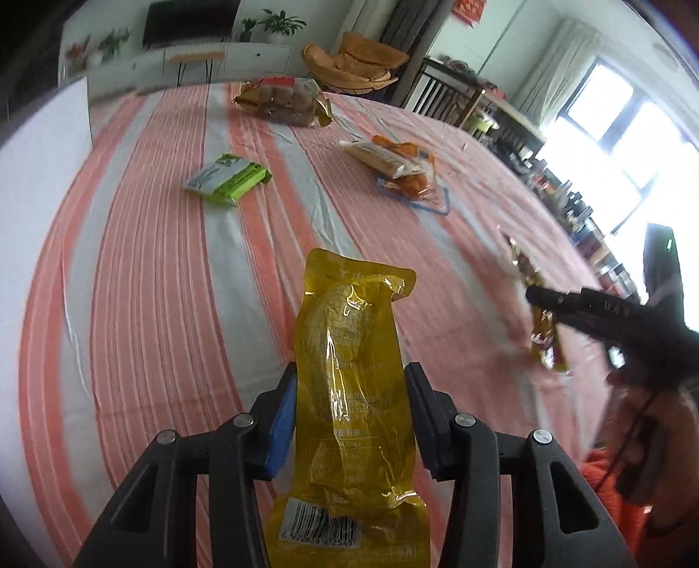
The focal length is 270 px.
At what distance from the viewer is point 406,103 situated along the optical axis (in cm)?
193.2

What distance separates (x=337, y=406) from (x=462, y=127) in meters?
2.20

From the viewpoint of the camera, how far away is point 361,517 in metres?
0.07

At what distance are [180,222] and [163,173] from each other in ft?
0.24

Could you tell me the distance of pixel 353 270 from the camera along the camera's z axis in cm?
13.5

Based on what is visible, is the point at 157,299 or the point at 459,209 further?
the point at 459,209

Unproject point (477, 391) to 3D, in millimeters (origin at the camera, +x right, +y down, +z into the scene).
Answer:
(88, 66, 170)

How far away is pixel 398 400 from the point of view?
103 millimetres

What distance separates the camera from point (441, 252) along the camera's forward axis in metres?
0.24

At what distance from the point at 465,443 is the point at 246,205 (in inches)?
7.97

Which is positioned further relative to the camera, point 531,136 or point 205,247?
point 531,136

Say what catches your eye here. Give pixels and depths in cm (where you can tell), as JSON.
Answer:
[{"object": "green snack bar", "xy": [225, 179], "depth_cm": 17.6}, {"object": "long yellow corn pouch", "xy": [350, 393], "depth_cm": 10.1}, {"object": "striped tablecloth", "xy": [153, 284], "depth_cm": 12.8}, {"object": "white board", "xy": [39, 175]}, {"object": "orange snack bag", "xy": [416, 185], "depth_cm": 25.8}]

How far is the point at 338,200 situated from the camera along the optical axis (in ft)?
0.74

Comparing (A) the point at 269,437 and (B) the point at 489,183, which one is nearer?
(A) the point at 269,437

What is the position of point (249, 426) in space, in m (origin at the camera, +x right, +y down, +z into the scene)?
(-0.031, 0.038, 0.069)

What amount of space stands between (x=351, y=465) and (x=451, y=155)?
1.701 feet

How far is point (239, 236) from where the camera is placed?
16.8 centimetres

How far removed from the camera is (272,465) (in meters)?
0.06
